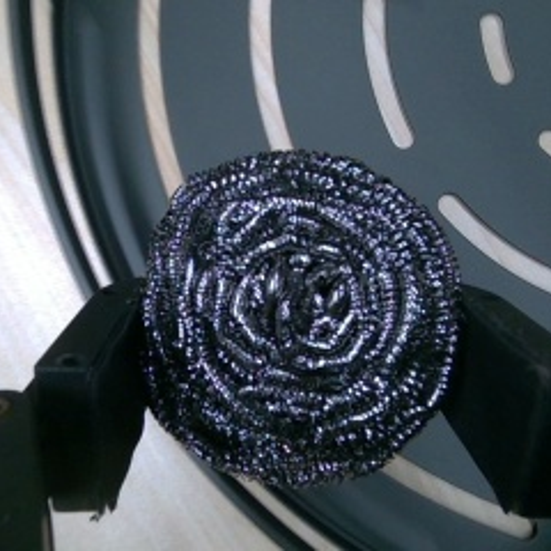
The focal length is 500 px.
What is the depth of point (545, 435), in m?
0.062
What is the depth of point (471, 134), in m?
0.169
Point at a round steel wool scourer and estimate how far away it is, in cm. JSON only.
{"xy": [301, 299], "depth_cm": 6.7}
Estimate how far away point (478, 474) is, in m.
0.165
